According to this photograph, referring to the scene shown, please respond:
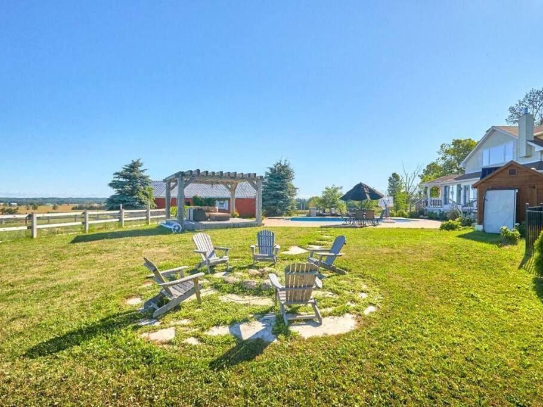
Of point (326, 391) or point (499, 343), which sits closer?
point (326, 391)

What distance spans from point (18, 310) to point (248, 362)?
393cm

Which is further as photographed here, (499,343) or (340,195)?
(340,195)

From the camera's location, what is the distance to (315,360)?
2882 millimetres

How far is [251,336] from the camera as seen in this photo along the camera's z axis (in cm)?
342

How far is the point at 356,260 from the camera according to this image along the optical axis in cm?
728

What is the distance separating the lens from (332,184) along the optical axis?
29083 mm

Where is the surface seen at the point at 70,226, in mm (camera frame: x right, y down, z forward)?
(-10040, 1137, 13997)

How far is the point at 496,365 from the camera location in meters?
2.77

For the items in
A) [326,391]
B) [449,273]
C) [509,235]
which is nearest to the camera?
[326,391]

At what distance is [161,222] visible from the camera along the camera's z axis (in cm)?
1827

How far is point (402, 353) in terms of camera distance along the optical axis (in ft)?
9.77

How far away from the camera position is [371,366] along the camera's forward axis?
2771 mm

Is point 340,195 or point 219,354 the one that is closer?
point 219,354

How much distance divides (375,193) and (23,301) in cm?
2140

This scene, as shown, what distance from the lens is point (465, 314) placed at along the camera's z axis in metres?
3.97

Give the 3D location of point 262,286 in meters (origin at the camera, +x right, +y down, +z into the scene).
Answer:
(-0.16, 1.57, 5.18)

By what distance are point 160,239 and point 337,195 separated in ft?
68.0

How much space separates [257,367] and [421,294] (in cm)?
345

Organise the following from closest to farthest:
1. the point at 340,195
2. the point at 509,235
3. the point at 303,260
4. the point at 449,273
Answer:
1. the point at 449,273
2. the point at 303,260
3. the point at 509,235
4. the point at 340,195

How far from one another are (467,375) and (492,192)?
12865 mm

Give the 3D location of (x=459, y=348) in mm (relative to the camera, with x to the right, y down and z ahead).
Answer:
(2125, 1644, 3069)

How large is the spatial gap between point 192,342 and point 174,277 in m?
3.12
